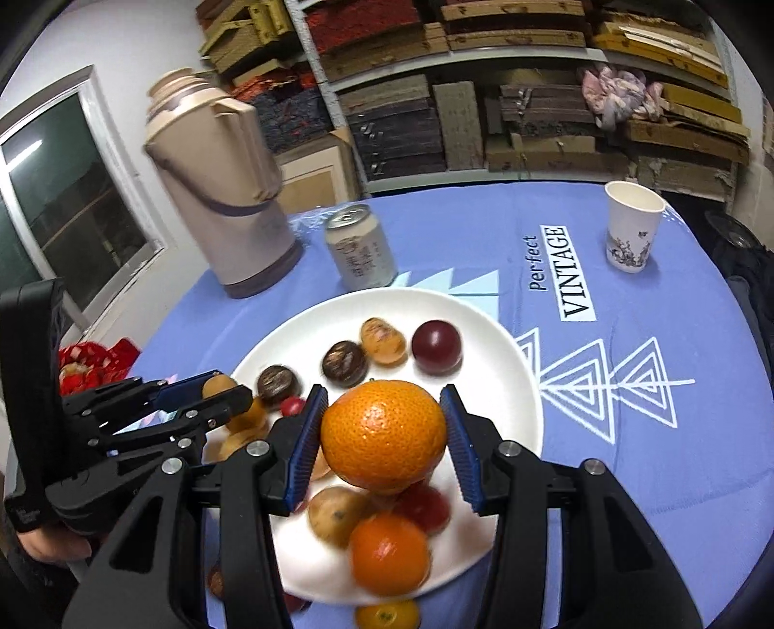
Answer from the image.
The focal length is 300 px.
Prompt: Does the dark red plum at (x=437, y=346) measure less than 2.4 in from side to side?
A. No B. Yes
Response: B

Prompt: which is deeper the dark red plum at (x=437, y=346) or the beige thermos at (x=223, y=194)
A. the dark red plum B. the beige thermos
Response: B

Prompt: Can you tell how far the orange mandarin at (x=383, y=436) is from the camera?
A. 7 in B. 4 in C. 2 in
Response: B

Prompt: Farther one, the drink can at (x=361, y=254) or the white plate at (x=513, y=387)?
A. the white plate B. the drink can
Response: B

